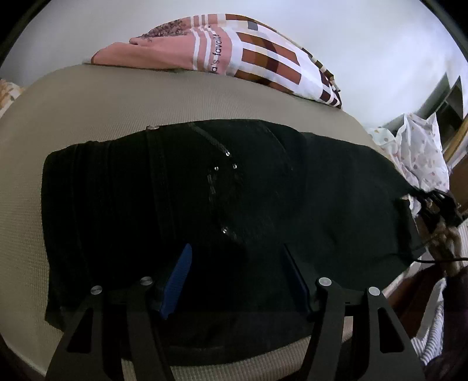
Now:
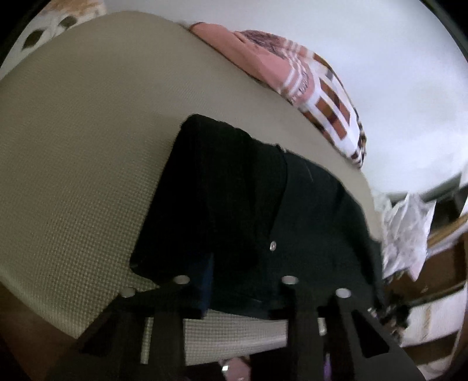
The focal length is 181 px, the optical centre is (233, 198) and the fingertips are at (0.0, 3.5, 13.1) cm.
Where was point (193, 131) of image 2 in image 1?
[46, 172]
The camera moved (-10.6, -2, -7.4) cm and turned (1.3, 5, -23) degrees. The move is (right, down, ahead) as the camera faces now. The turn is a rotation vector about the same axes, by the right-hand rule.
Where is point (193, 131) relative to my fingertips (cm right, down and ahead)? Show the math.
Same point in image 1: (46, 172)
Lens distortion: too large to triangulate
Estimated depth: about 14.4 cm
Right of the camera: about -3.4 cm
Down from the camera: about -5.7 cm
From the fingertips = (right, down, depth) - fingertips = (-3.4, -5.7, 14.4) - (0.0, 3.5, 13.1) = (-3.4, -9.2, 1.3) cm
Between the fingers? no
